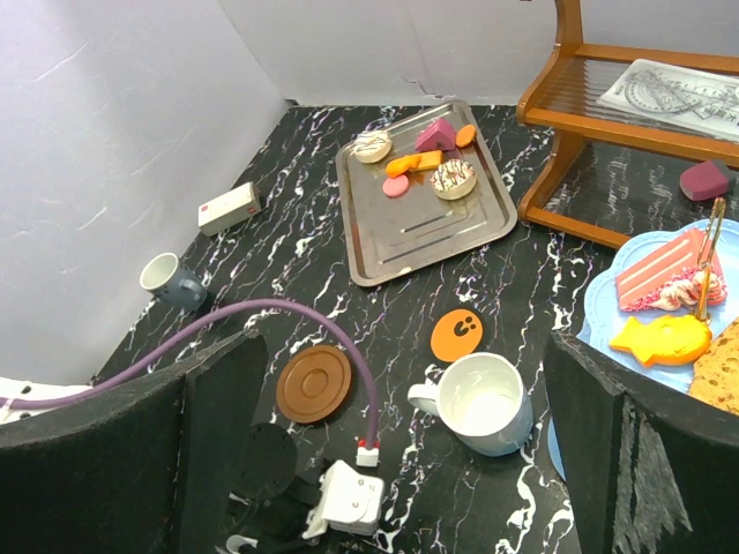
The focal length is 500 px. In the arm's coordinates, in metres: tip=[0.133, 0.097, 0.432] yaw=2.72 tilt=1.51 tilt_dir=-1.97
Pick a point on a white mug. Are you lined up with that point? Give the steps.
White mug: pixel (478, 401)
Going straight down, the gripper lands at: (570, 549)
Offset right in the image ≈ -0.066 m
Offset up in the image ≈ 0.140 m
Image right, in the arm's axes = (cos(yaw), sin(yaw)) = (cos(2.72), sin(2.72)) = (-0.912, 0.409)
Image up, in the arm's axes = (-sin(yaw), cos(yaw)) = (-0.409, -0.912)
Move = offset right × image right + offset up × image up = -0.066 × (-0.912, 0.409) + 0.140 × (-0.409, -0.912) = (0.003, -0.155) m
Goal = tip + move = (0.133, 0.097) + (0.003, -0.155) = (0.136, -0.058) m
Length of the move = √(0.003² + (-0.155)²) = 0.155 m
Lined up (within 0.02 m)? 0.155 ≥ 0.02, so no
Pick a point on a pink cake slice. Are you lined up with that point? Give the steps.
Pink cake slice: pixel (658, 283)
Going straight down, the gripper lands at: (570, 549)
Offset right in the image ≈ 0.109 m
Offset up in the image ≈ 0.130 m
Image right, in the arm's axes = (cos(yaw), sin(yaw)) = (cos(2.72), sin(2.72)) = (-0.912, 0.409)
Image up, in the arm's axes = (-sin(yaw), cos(yaw)) = (-0.409, -0.912)
Move = offset right × image right + offset up × image up = 0.109 × (-0.912, 0.409) + 0.130 × (-0.409, -0.912) = (-0.153, -0.074) m
Goal = tip + move = (0.133, 0.097) + (-0.153, -0.074) = (-0.020, 0.023) m
Length of the move = √((-0.153)² + (-0.074)²) = 0.170 m
Lined up (within 0.02 m)? 0.170 ≥ 0.02, so no
